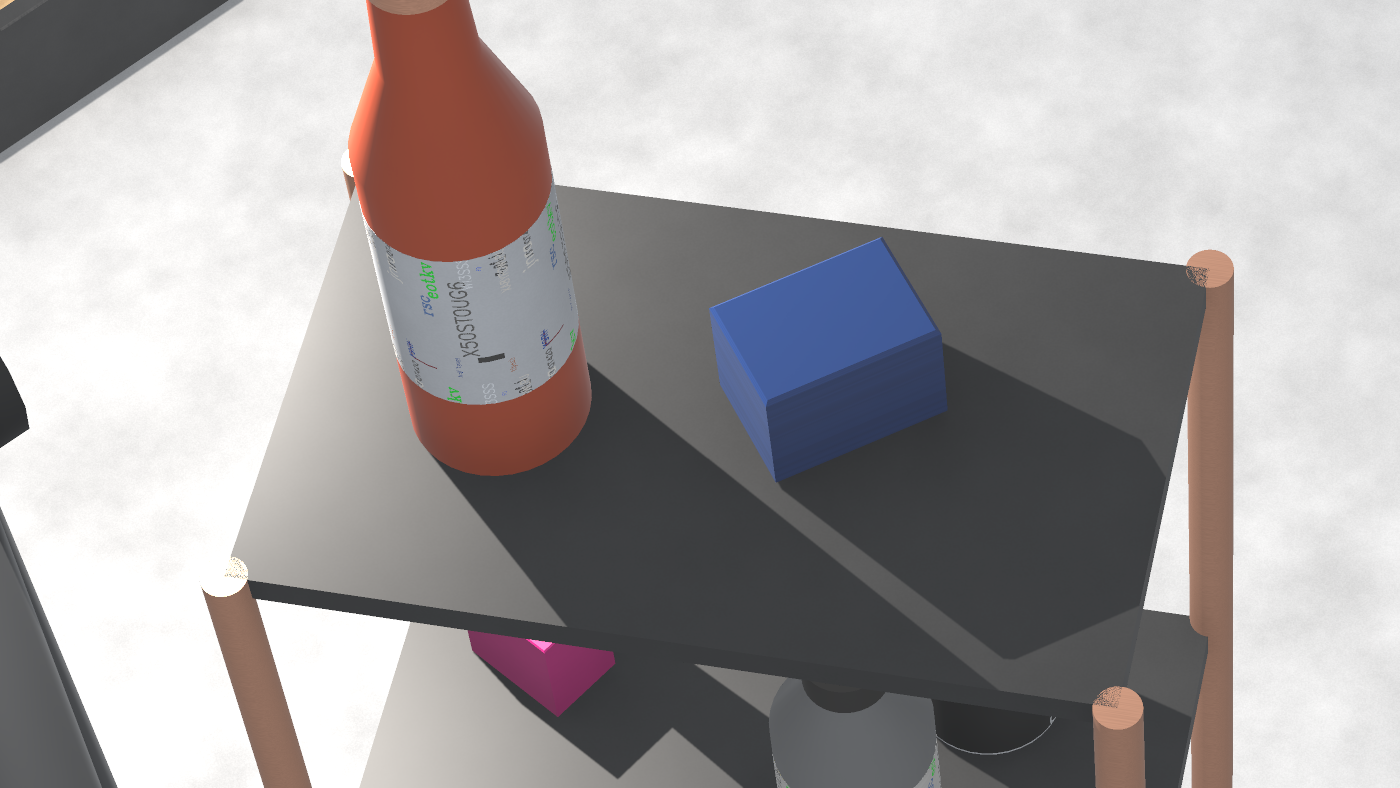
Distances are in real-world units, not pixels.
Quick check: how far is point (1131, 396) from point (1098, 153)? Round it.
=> 0.9 m
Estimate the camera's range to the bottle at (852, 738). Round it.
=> 1.6 m
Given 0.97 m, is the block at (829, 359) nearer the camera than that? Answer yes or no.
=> no
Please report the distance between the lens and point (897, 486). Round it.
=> 1.6 m
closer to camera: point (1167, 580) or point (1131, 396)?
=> point (1131, 396)
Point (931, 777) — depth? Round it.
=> 1.6 m
